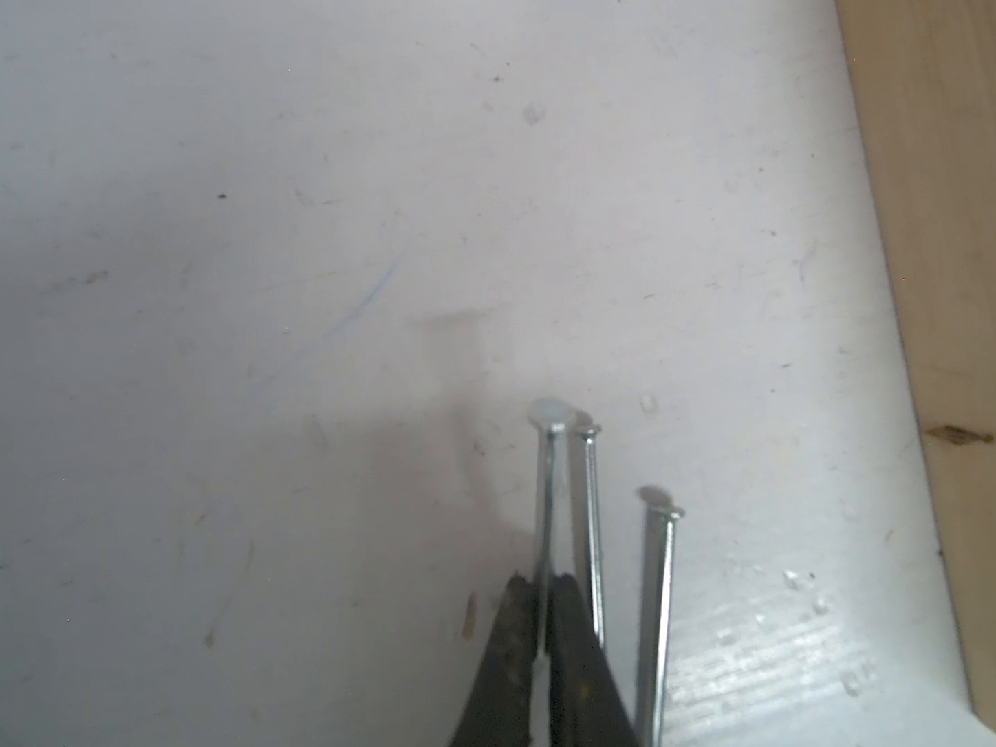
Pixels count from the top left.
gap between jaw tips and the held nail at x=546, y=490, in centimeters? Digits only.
2.0
